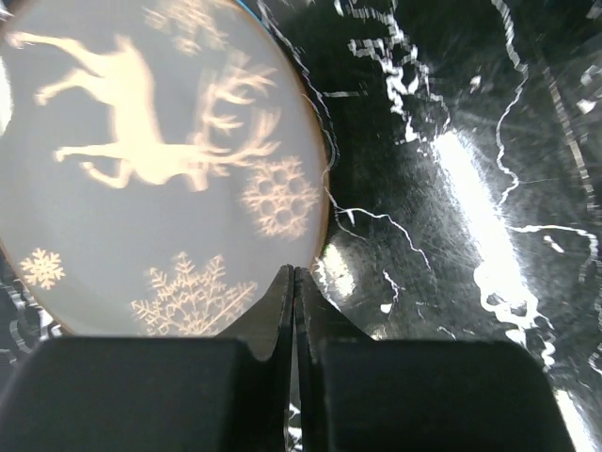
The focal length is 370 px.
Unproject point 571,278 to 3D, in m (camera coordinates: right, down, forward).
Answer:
(0.137, 0.025, 0.184)

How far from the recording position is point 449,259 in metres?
0.20

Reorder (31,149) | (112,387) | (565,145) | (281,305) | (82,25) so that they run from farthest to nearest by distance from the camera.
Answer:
1. (31,149)
2. (82,25)
3. (565,145)
4. (281,305)
5. (112,387)

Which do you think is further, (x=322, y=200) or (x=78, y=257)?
(x=78, y=257)

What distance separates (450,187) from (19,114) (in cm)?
25.0

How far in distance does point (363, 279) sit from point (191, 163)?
11.7 cm

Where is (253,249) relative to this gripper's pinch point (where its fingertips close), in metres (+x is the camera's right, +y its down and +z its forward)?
(-0.026, -0.008, 0.062)

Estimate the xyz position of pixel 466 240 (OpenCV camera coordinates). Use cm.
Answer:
(8.6, 0.6, 19.2)

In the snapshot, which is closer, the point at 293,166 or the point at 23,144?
the point at 293,166

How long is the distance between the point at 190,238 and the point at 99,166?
0.223 ft

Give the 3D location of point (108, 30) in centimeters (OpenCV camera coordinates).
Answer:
(-10.3, -10.5, 19.2)

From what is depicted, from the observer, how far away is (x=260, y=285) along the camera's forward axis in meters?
0.21

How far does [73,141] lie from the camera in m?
0.21

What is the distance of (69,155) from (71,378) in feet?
0.74

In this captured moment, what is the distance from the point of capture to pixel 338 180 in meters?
0.20

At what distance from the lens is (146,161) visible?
0.21m

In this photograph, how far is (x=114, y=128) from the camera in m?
0.20

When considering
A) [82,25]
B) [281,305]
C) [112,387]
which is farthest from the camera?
[82,25]

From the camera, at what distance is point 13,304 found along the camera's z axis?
0.28 m

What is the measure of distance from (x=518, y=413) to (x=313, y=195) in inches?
6.70

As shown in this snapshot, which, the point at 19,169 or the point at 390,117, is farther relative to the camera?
the point at 19,169

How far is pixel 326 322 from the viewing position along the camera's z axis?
8.8 centimetres

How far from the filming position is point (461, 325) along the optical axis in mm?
204

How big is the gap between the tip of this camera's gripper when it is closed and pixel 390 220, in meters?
0.07

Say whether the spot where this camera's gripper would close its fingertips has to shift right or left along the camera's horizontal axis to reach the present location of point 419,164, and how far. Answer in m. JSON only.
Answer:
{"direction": "right", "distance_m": 0.062}

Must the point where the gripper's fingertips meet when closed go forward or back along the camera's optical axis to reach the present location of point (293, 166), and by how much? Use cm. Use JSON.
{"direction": "forward", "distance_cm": 4.3}
